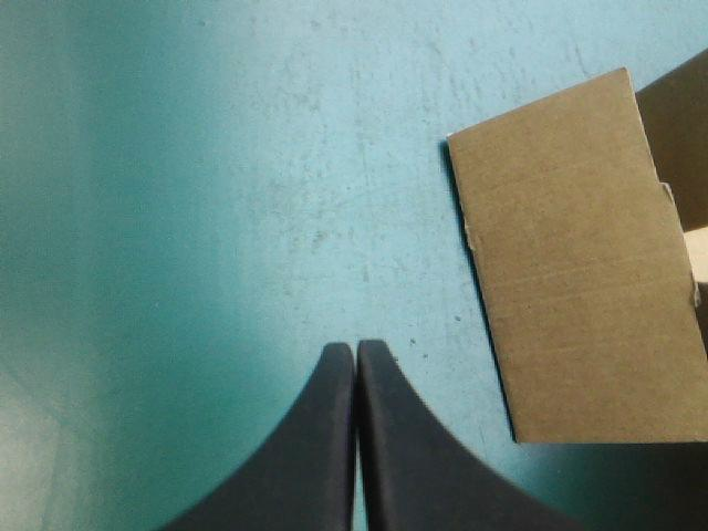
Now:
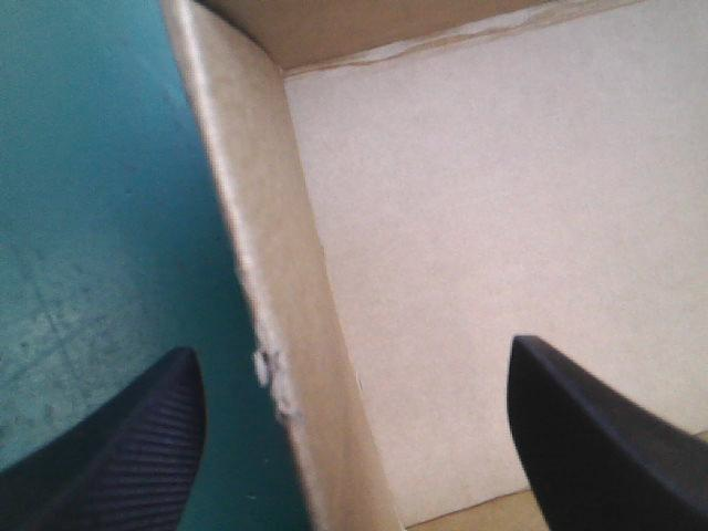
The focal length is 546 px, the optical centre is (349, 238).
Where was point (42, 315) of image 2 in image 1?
[367, 172]
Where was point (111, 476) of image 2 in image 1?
on the gripper
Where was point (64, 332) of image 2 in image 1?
[377, 184]
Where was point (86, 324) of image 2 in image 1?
[390, 183]
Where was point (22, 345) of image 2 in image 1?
[352, 186]
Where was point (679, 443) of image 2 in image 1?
on the gripper
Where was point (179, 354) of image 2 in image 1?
on the gripper
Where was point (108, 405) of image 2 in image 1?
on the gripper
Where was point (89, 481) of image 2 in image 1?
on the gripper
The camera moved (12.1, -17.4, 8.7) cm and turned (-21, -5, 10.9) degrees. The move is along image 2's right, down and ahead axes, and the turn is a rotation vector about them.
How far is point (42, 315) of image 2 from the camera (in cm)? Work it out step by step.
In image 1: (367, 172)
Lens distortion: small
Corrected for the turn = (367, 172) rotated by (21, 5, -10.9) degrees = (385, -59)
Parallax in y = -59 - 315 = -374 px
Pixels from centre = -59 - 238 = -297 px
Depth = (focal length * move down - pixels from centre * move ahead) / parallax = (546 * (-17.4) - (-297) * 8.7) / (-374) = (-9500.4 - (-2583.9)) / (-374) = -6916.5 / (-374) = 18.5 cm
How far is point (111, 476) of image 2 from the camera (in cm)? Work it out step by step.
In image 1: it moves with the camera, so can't triangulate
Estimated depth ~ 7.8 cm
